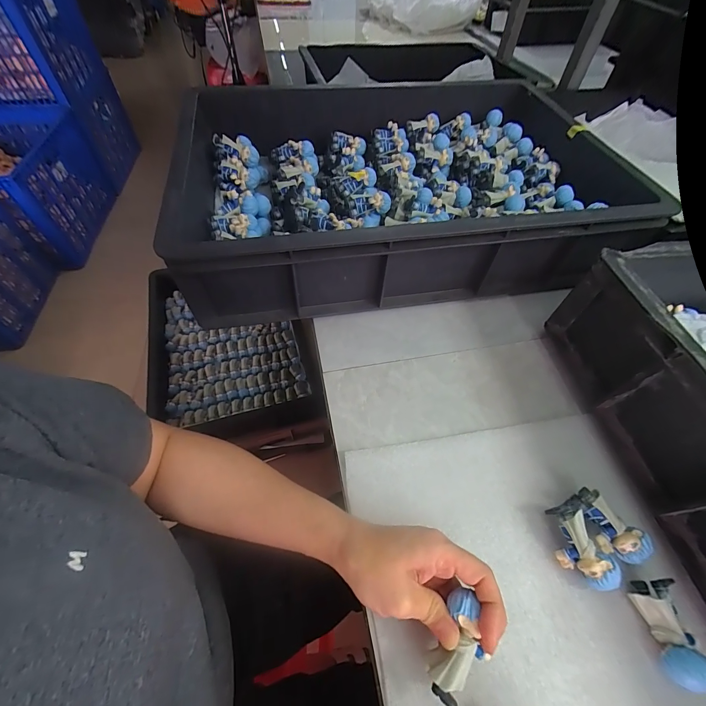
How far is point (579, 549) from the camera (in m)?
0.26
